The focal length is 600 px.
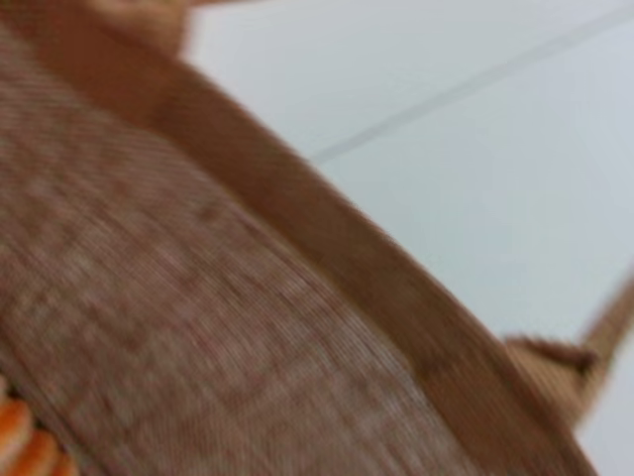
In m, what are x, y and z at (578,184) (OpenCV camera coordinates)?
(0.181, -0.039, 0.430)

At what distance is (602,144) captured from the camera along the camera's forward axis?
440 millimetres

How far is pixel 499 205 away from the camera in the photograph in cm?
42.2

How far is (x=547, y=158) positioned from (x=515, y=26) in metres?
0.116

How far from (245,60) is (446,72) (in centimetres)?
14.8

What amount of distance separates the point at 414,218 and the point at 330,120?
0.092 m

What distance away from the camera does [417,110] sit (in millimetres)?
435

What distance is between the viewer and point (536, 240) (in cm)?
41.7

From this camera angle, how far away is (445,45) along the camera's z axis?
1.487 feet

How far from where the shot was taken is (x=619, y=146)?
43.6cm

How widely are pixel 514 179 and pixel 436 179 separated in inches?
2.21

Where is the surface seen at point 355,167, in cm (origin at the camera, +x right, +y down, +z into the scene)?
(2.2, -5.1, 42.3)

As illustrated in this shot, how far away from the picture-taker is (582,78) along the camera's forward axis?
0.462m

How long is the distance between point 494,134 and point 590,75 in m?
0.095

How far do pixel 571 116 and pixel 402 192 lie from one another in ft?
0.470

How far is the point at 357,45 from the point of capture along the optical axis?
1.444ft

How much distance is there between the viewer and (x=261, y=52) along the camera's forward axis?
43.5 centimetres

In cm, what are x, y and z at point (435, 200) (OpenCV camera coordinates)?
(7.8, -2.7, 42.1)
